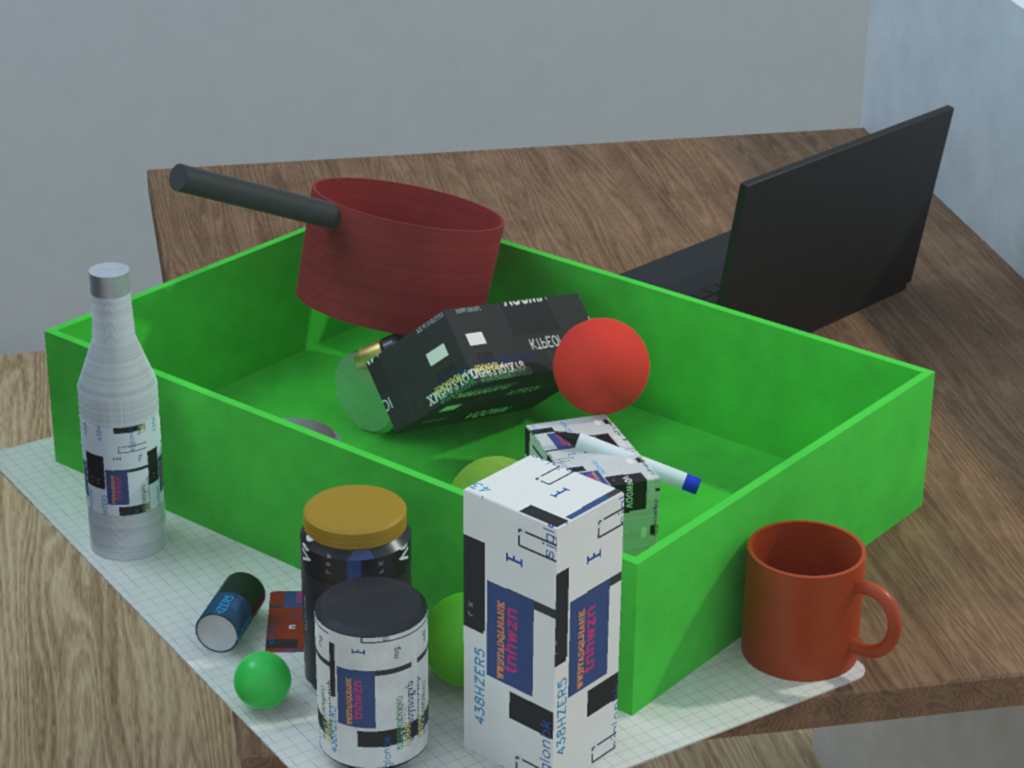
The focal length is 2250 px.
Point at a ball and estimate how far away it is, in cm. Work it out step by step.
Pixel: (262, 680)
Edges: (242, 701), (282, 660)
Span in the image = √((282 − 242)² + (701 − 660)²) = 57 px
Physical span ≈ 3.9 cm
Depth = focal length × physical span / span in the image = 2250 × 3.9 / 57 = 153.9 cm
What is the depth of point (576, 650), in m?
1.45
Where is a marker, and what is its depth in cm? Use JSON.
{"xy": [613, 450], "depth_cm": 175.3}
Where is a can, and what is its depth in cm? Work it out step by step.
Pixel: (372, 672)
Edges: (317, 673), (427, 672)
Span in the image = √((427 − 317)² + (673 − 672)²) = 110 px
Physical span ≈ 7.2 cm
Depth = focal length × physical span / span in the image = 2250 × 7.2 / 110 = 147.3 cm
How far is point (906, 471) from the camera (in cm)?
179.7
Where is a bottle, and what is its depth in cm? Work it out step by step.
Pixel: (120, 428)
Edges: (108, 262), (130, 560)
Span in the image = √((130 − 108)² + (560 − 262)²) = 299 px
Physical span ≈ 23.6 cm
Depth = focal length × physical span / span in the image = 2250 × 23.6 / 299 = 177.6 cm
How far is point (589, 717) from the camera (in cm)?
148.2
